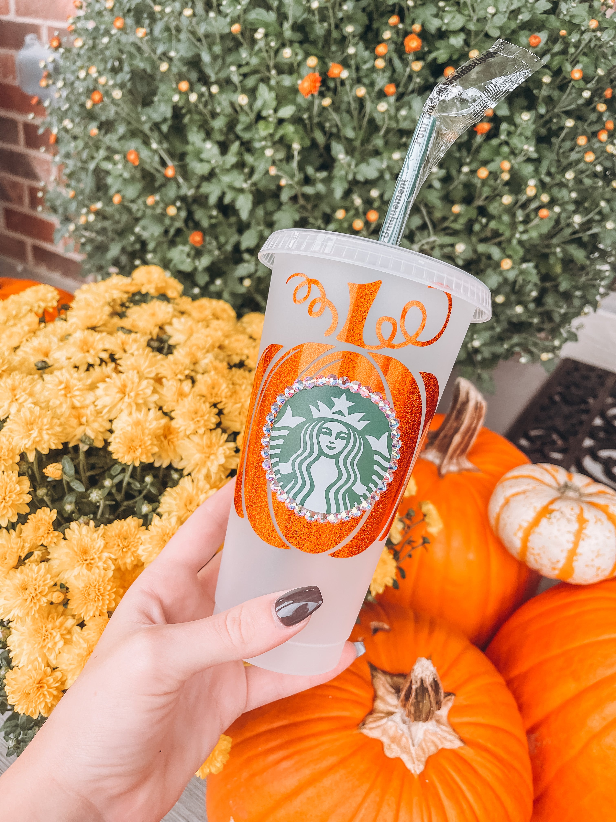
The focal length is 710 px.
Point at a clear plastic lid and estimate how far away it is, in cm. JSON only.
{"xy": [380, 263], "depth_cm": 28.9}
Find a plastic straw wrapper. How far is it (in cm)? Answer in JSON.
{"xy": [454, 121], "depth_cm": 32.1}
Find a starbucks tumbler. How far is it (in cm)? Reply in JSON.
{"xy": [338, 423], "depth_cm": 30.3}
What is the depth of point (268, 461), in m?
0.32
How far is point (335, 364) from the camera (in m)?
0.30
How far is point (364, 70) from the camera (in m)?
0.46
